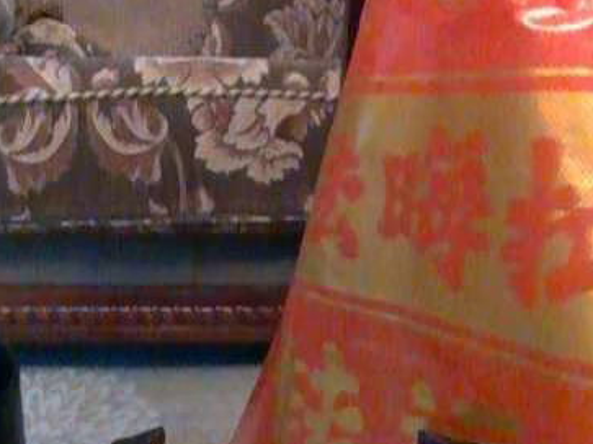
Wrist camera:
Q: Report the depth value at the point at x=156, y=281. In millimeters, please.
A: Approx. 1012 mm.
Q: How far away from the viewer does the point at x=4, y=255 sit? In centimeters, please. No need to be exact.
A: Approx. 95 cm.
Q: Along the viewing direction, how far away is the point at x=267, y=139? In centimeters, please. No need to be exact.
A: Approx. 91 cm.
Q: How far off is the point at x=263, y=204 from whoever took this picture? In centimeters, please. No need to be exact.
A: Approx. 91 cm.
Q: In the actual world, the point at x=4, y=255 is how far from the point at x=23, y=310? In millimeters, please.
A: Approx. 86 mm.
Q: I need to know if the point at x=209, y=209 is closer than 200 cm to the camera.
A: Yep.
